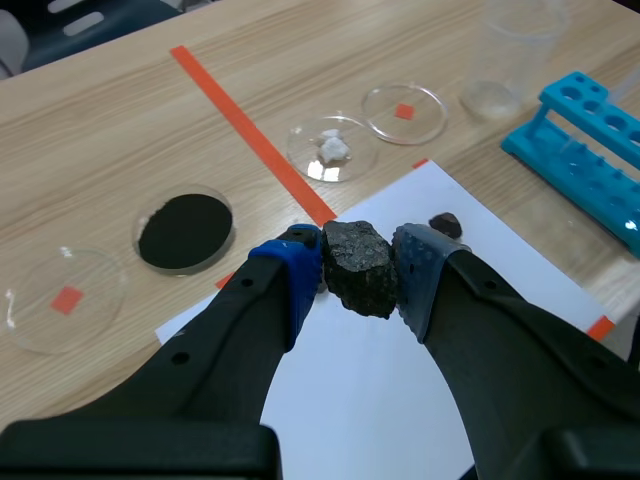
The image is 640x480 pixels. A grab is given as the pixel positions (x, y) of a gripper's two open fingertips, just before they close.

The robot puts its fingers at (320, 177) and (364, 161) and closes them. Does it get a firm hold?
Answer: No

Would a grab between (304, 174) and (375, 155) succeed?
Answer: No

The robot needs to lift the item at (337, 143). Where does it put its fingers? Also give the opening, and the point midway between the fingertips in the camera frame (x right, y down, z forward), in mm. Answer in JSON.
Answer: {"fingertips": [[308, 153], [355, 144]], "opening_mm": 49, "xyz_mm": [9, -99, 396]}

